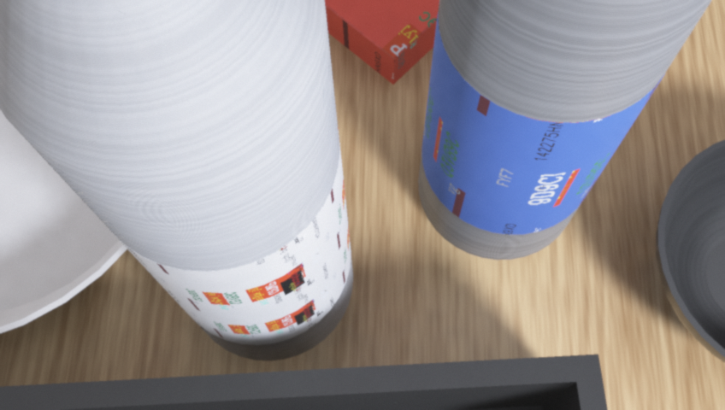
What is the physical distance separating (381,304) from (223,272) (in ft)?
0.537

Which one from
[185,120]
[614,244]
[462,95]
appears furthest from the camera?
[614,244]

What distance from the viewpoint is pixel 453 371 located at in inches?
12.49

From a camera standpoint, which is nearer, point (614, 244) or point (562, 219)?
point (562, 219)

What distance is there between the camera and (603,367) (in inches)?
15.39

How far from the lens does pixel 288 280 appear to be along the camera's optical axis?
0.286m

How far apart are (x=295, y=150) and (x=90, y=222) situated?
0.252m

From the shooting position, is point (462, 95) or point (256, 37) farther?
point (462, 95)

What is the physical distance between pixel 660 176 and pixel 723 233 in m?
0.045

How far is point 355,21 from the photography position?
1.441ft

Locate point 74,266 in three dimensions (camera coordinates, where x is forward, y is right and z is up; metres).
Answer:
(0.412, -0.154, -0.033)

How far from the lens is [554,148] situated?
0.289m

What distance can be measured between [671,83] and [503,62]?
246 mm

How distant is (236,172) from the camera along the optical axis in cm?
19.4

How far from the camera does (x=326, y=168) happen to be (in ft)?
0.799

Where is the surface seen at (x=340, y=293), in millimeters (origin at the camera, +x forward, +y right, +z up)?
(366, -10, -42)

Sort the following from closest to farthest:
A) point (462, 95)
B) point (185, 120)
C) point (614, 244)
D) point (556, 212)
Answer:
point (185, 120) → point (462, 95) → point (556, 212) → point (614, 244)

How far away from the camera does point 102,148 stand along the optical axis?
6.93 inches

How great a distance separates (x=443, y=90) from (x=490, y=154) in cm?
3.2

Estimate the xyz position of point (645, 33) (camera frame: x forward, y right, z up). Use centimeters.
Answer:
(22.3, 8.2, 5.0)

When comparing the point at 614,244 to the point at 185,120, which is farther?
the point at 614,244

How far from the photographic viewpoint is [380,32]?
1.431 feet

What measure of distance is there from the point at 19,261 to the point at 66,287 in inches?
1.49
